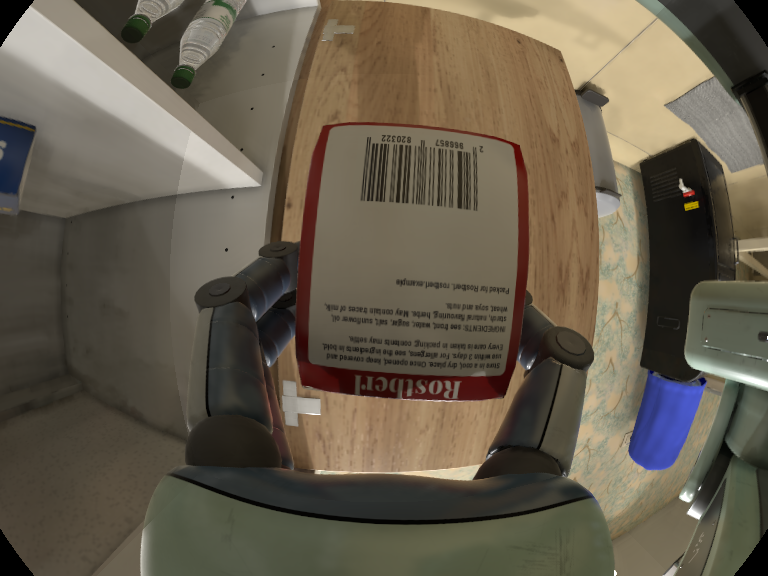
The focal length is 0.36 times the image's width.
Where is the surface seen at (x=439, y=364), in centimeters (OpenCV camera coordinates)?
(1.4, 2.0, 6.8)

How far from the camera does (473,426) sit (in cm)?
30.8

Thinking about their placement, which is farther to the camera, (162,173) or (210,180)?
(210,180)

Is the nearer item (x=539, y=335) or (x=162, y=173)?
(x=539, y=335)

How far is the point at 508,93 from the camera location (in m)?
0.299

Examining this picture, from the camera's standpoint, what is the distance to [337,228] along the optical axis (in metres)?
0.068

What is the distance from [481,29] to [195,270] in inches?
22.68

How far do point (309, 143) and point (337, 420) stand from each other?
0.327 metres

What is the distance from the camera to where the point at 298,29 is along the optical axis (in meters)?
0.273

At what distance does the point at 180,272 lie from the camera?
0.282 m

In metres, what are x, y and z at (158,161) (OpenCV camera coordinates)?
(-0.212, -0.119, 0.175)

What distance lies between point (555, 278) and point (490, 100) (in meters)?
0.260

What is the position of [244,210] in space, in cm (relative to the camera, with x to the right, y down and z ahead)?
(-16.3, -9.0, 28.1)

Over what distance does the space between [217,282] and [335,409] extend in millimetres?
259

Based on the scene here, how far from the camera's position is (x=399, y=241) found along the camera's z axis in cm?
6.7

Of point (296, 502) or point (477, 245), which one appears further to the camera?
point (477, 245)

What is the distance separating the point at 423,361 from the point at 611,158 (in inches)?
35.67

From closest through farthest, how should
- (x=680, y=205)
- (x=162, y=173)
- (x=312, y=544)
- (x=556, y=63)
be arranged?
(x=312, y=544)
(x=162, y=173)
(x=556, y=63)
(x=680, y=205)

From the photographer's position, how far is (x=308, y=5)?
0.268 m

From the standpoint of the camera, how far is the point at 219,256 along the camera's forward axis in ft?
0.926

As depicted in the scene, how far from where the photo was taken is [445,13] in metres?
0.287

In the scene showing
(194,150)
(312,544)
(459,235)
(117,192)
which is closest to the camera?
(312,544)

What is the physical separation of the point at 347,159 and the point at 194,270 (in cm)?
31.2
